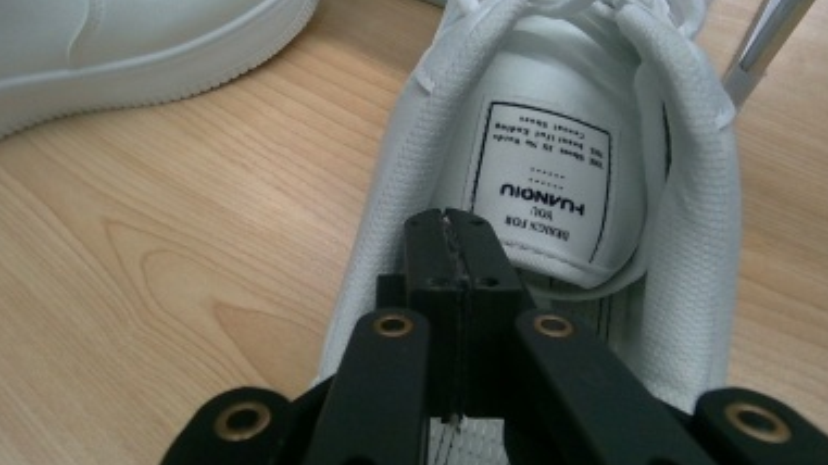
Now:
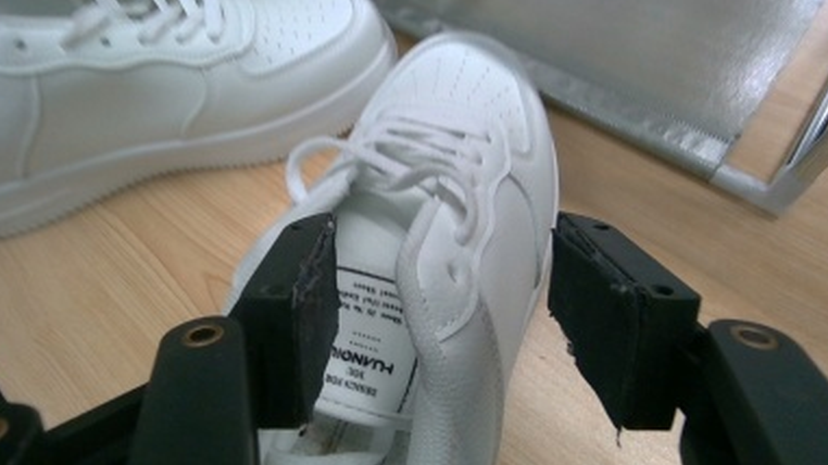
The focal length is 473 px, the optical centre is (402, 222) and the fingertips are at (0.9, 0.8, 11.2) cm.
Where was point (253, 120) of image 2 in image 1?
[155, 44]
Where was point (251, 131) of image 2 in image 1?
[155, 57]
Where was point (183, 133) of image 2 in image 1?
[69, 60]
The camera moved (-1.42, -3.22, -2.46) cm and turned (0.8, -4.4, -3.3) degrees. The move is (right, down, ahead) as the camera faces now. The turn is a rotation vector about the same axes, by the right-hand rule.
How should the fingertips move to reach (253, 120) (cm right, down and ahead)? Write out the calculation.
Match in image 1: (155, 44)
Lens distortion: small
Corrected for the turn = (155, 44) rotated by (-0.8, 4.4, 3.3) degrees = (211, 45)
Parallax in y = 45 − 120 = -75 px
Pixels from centre = 45 − 222 = -177 px
Depth = (focal length × move down − pixels from centre × move ahead) / parallax = (473 × (-3.22) − (-177) × (-2.46)) / (-75) = (-1523.06 − 435.42) / (-75) = -1958.48 / (-75) = 26.1 cm
Right of the camera = (x − centre x) × depth / focal length = (253 − 402) × 26.1 / 473 = -8.2 cm
Down from the camera = (y − centre y) × depth / focal length = (120 − 222) × 26.1 / 473 = -5.6 cm
From the fingertips = (right, down, depth) − fingertips = (-8.2, -5.6, 26.1) − (0.9, 0.8, 11.2) = (-9.1, -6.4, 14.9) cm
If I closed now, would that point be between the fingertips? no
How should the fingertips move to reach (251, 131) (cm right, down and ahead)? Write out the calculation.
Match in image 1: (155, 57)
Lens distortion: small
Corrected for the turn = (155, 57) rotated by (-0.8, 4.4, 3.3) degrees = (210, 58)
Parallax in y = 58 − 131 = -73 px
Pixels from centre = 58 − 222 = -164 px
Depth = (focal length × move down − pixels from centre × move ahead) / parallax = (473 × (-3.22) − (-164) × (-2.46)) / (-73) = (-1523.06 − 403.44) / (-73) = -1926.5 / (-73) = 26.4 cm
Right of the camera = (x − centre x) × depth / focal length = (251 − 402) × 26.4 / 473 = -8.4 cm
Down from the camera = (y − centre y) × depth / focal length = (131 − 222) × 26.4 / 473 = -5.1 cm
From the fingertips = (right, down, depth) − fingertips = (-8.4, -5.1, 26.4) − (0.9, 0.8, 11.2) = (-9.3, -5.9, 15.2) cm
If I closed now, would that point be between the fingertips? no
